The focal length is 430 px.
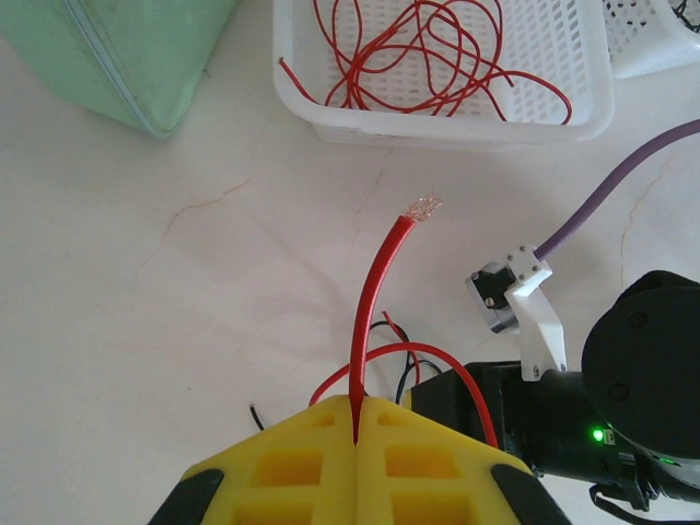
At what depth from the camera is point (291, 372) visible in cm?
35.6

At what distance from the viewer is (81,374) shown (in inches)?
13.11

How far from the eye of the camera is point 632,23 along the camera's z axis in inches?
15.54

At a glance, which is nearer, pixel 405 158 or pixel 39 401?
pixel 39 401

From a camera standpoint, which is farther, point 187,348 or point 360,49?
point 360,49

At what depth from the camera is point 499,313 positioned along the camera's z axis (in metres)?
0.257

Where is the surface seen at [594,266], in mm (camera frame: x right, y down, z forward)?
(239, 4, 419)

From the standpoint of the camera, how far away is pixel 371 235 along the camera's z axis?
1.285ft

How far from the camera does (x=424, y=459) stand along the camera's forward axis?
0.072 meters

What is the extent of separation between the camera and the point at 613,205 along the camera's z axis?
0.437 meters

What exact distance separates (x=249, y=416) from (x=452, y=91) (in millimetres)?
357

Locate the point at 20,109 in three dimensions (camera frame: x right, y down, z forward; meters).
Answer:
(-0.285, -0.131, 0.367)

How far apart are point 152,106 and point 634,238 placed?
46.1 centimetres

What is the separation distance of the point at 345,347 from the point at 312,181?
15.2 centimetres

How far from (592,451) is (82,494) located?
345 mm

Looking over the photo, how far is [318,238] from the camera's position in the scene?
38.4 centimetres

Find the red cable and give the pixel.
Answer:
(372, 295)

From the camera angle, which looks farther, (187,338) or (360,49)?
(360,49)
